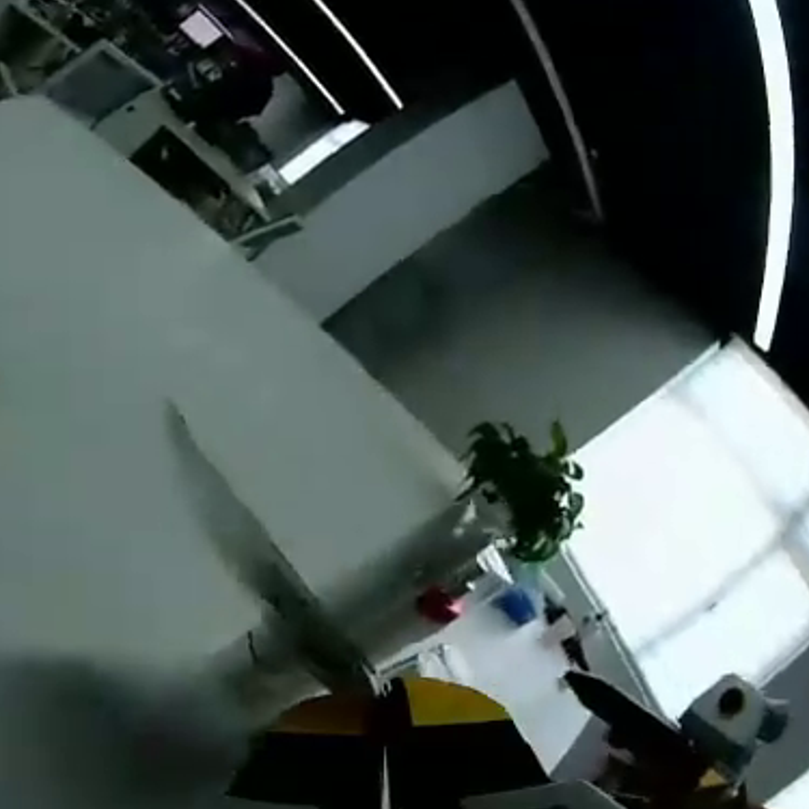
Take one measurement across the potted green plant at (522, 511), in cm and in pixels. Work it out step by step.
Actual size ≈ 32.1 cm
Opposite edges: (521, 437), (524, 562)
Apparent size = √((524 − 521)² + (562 − 437)²) = 125 px
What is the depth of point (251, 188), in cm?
237.2
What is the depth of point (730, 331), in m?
2.24
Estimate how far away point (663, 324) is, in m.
2.50
